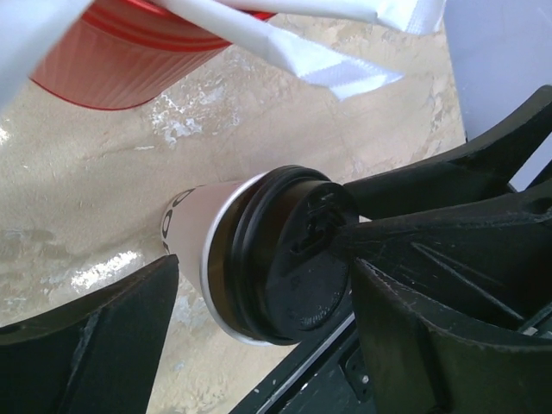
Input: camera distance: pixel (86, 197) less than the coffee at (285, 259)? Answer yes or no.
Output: no
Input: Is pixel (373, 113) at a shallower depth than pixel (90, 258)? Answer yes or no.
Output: no
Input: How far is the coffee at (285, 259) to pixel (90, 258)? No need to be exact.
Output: 6 in
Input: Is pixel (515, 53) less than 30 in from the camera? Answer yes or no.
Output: yes
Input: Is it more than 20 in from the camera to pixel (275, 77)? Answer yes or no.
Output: no
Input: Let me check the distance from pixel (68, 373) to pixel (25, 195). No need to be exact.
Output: 7 in
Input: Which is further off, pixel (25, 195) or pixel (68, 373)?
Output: pixel (25, 195)
